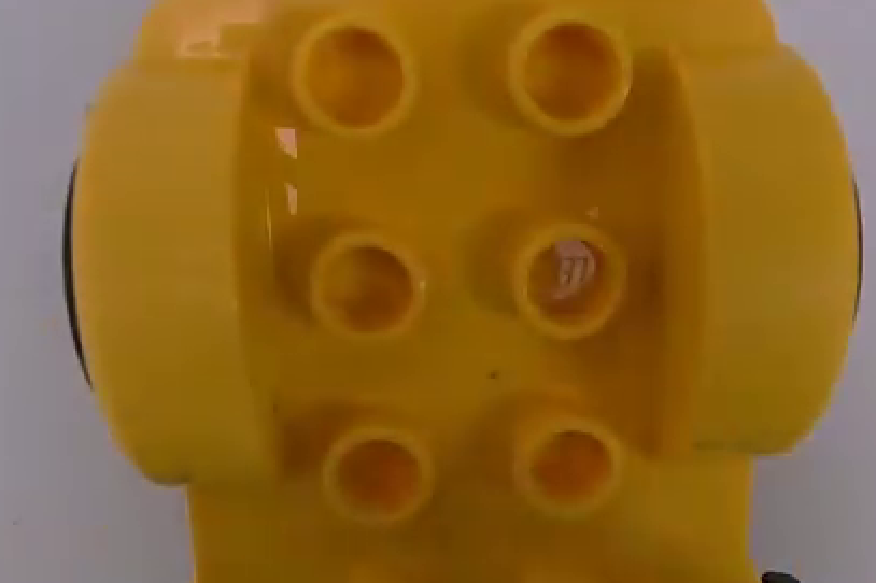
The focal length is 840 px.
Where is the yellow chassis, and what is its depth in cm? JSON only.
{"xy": [463, 343], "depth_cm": 7.3}
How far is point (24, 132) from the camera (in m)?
0.10
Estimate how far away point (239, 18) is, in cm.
7.0
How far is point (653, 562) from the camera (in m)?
0.08
